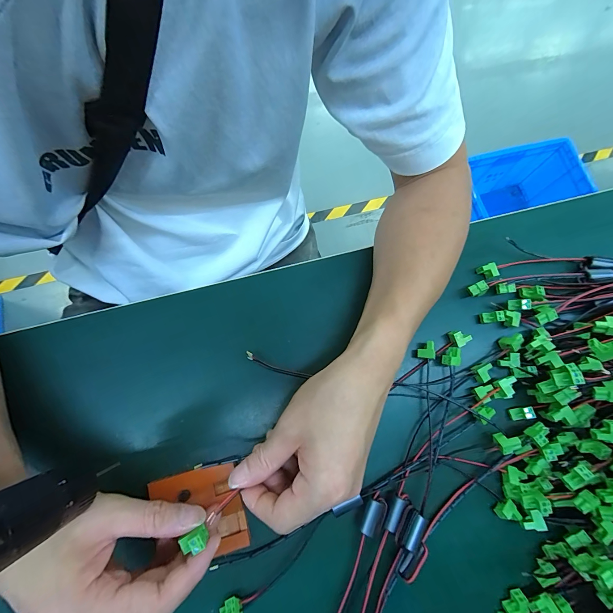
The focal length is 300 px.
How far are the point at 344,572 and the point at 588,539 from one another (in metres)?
0.21

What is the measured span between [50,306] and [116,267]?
96.0cm

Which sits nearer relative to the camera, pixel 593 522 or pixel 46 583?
pixel 46 583

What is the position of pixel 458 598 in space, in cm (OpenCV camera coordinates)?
(13.3, 25.5, 26.1)

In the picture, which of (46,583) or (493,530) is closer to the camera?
(46,583)

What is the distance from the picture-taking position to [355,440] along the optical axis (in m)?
0.20

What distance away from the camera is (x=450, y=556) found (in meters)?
0.27

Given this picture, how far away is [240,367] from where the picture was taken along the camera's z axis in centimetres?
30.9

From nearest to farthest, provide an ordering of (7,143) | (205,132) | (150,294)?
(7,143) → (205,132) → (150,294)

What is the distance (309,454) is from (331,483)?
0.075 ft

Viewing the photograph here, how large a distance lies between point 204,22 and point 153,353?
0.27m

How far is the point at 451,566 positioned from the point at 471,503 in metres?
0.06

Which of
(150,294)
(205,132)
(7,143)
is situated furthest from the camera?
(150,294)

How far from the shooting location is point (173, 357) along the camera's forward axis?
313 millimetres

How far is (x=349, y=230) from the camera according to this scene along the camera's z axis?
120.4cm

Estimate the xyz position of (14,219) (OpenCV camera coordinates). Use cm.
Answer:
(-21.6, -6.4, 22.4)

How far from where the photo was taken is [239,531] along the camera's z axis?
0.856ft

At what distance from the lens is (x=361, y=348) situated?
221 millimetres

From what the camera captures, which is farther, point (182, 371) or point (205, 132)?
point (182, 371)

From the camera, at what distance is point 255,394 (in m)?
0.30

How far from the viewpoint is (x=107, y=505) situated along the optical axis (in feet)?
0.66

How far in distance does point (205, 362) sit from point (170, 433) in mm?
72

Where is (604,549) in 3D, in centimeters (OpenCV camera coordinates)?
(25.0, 20.4, 25.0)
